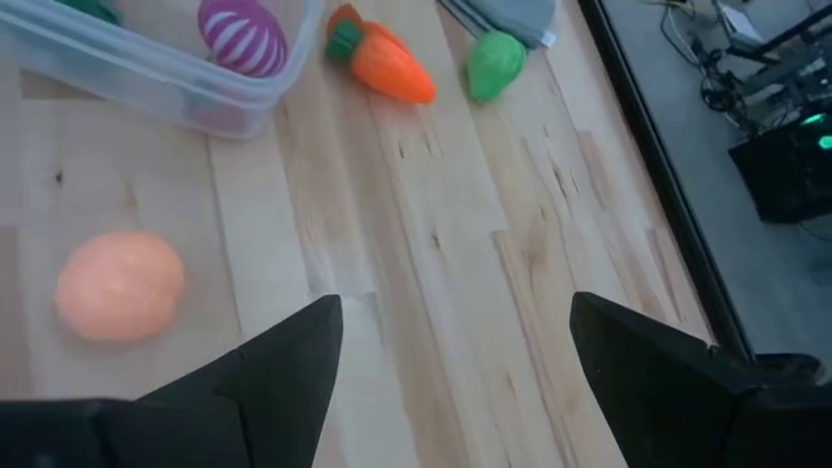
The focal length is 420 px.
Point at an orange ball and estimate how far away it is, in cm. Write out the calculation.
Location: (120, 286)
Endpoints: (120, 232), (120, 342)
Size in pixels = 342 - 232 = 110 px
True size ≈ 5.2 cm
Depth = focal length * true size / size in pixels = 420 * 5.2 / 110 = 19.9 cm
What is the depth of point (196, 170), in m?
0.262
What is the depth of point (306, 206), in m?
0.287
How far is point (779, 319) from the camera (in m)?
2.163
